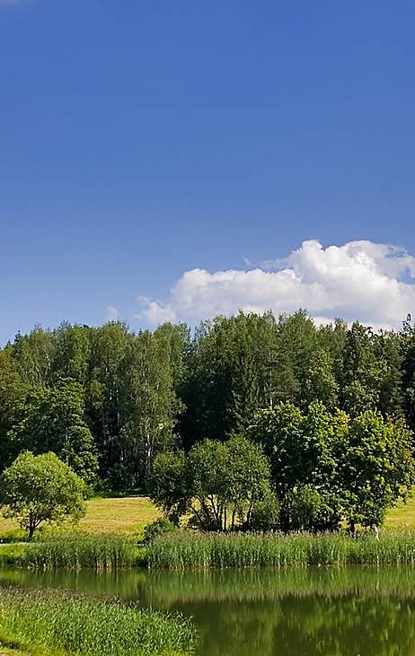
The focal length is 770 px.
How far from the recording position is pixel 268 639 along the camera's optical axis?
23.2m

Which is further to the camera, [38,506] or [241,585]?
[38,506]

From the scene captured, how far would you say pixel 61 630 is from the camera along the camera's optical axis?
2048 cm

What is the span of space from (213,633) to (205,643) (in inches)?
76.6

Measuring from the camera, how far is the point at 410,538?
42.6 m

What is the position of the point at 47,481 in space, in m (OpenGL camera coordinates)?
(-10.24, -9.88, -50.66)

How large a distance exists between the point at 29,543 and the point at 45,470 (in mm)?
4742

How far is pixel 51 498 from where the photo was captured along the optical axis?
5097 cm

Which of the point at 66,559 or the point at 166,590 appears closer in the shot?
the point at 166,590

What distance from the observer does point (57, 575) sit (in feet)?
133

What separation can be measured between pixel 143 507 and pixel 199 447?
67.5 ft

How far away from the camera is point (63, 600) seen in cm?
2537

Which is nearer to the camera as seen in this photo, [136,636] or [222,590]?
[136,636]

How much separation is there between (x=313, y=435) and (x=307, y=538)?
406 inches

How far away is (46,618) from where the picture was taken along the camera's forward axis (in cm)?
2154

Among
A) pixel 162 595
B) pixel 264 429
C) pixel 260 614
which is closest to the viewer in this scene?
pixel 260 614

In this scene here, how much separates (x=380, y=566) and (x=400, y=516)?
18863 millimetres

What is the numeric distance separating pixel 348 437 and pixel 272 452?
5.26 m

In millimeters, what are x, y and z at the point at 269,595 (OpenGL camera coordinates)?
(2612, -11235, -33009)

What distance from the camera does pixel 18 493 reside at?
50714 mm

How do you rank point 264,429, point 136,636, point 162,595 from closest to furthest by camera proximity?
point 136,636, point 162,595, point 264,429

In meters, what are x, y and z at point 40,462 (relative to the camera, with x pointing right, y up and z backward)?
(-10.84, -8.82, -51.50)

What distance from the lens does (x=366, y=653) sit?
20.6m
